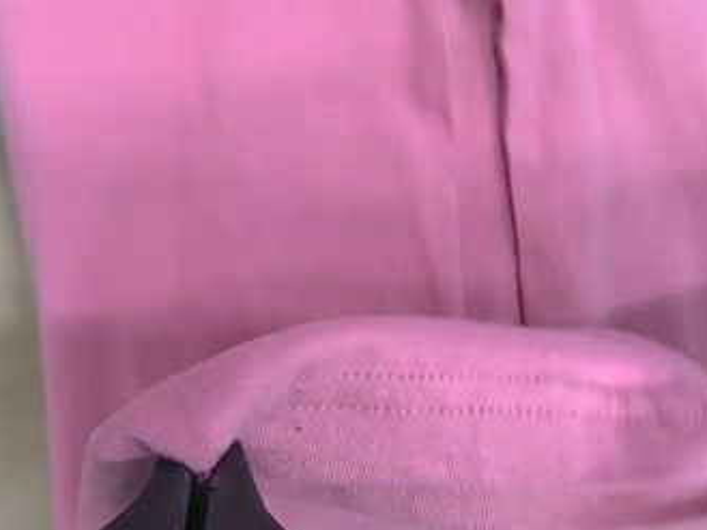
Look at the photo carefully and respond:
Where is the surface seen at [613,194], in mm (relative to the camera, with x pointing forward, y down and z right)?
(281, -22, 81)

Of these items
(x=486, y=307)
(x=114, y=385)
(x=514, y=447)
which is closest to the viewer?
(x=514, y=447)

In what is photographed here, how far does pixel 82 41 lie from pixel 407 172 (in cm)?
9.9

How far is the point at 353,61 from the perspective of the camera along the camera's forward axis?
24.9 cm

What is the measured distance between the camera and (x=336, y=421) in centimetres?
15.9

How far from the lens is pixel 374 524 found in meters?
0.185

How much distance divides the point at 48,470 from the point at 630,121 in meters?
0.209

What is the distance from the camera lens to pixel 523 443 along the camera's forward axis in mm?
176

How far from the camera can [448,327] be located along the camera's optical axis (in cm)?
17.5

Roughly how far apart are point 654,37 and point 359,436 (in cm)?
18.5

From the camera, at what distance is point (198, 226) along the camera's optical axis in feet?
0.765

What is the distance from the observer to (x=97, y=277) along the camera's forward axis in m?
0.223

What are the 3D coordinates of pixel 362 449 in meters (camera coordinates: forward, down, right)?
(0.162, 0.036, 0.002)

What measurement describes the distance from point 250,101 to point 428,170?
0.058 m

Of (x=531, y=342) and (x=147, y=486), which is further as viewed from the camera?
(x=531, y=342)

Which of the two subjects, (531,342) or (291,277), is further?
(291,277)

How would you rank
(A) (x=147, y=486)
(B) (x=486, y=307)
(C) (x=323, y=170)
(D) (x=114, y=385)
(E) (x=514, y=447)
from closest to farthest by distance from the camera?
(A) (x=147, y=486)
(E) (x=514, y=447)
(D) (x=114, y=385)
(C) (x=323, y=170)
(B) (x=486, y=307)

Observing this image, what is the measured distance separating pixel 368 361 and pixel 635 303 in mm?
154

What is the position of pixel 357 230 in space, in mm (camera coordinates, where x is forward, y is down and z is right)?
(252, -10, 1)

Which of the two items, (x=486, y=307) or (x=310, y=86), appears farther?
(x=486, y=307)

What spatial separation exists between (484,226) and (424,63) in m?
0.052

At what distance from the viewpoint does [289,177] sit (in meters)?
0.243

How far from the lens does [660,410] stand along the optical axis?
0.191m
